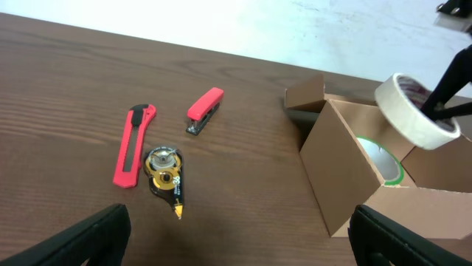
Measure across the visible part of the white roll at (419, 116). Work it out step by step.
True size ≈ 8.6 cm
Edges: (386, 81), (443, 143)
Size in pixels = sqrt((443 - 386)^2 + (143 - 81)^2) = 84 px
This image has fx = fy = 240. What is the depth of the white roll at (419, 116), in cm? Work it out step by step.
Distance = focal length * true size / size in pixels = 240 * 8.6 / 84 = 24.6 cm
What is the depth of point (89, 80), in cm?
39.4
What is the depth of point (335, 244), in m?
0.266
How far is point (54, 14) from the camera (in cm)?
51.6
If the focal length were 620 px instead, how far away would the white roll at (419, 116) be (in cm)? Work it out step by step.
Distance = focal length * true size / size in pixels = 620 * 8.6 / 84 = 63.5 cm
